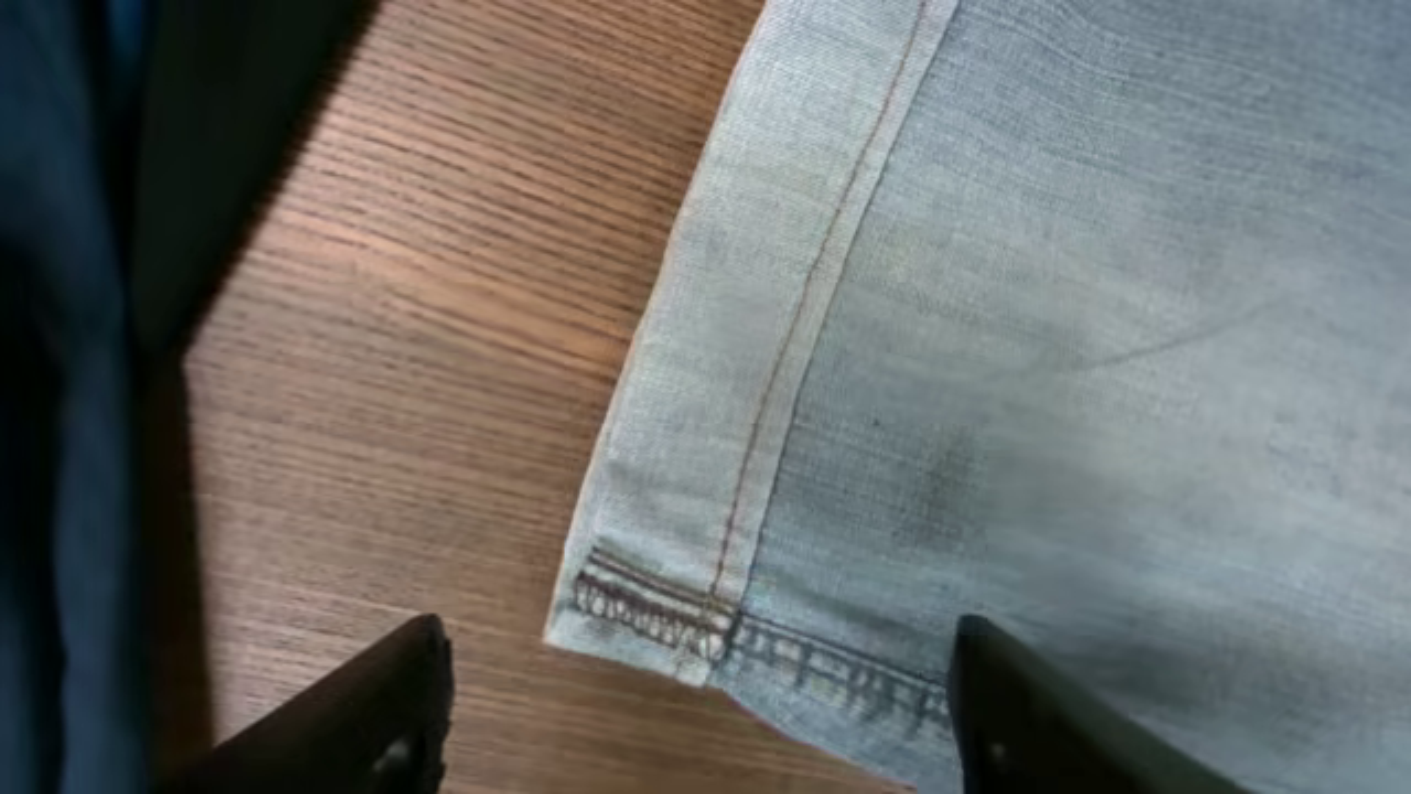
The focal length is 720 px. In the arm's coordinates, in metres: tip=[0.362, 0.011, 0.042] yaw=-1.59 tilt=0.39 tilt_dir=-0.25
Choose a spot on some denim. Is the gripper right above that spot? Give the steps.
Denim: pixel (1010, 398)
Spot straight below the gripper: (677, 539)
Offset right in the picture ≈ 0.072 m
Offset up in the picture ≈ 0.030 m
Picture right, in the arm's axes = (cos(yaw), sin(yaw)) = (cos(-1.59), sin(-1.59)) = (-0.019, -1.000)
Picture up, in the arm's axes = (-sin(yaw), cos(yaw)) = (1.000, -0.019)
Move = offset right × picture right + offset up × picture up = 0.072 × (-0.019, -1.000) + 0.030 × (1.000, -0.019) = (0.029, -0.073) m
Target = tip + move = (0.362, 0.011) + (0.029, -0.073) = (0.391, -0.062) m
Distance to move = √(0.029² + (-0.073)²) = 0.079 m
Lined up (within 0.02 m)? 0.079 ≥ 0.02, so no
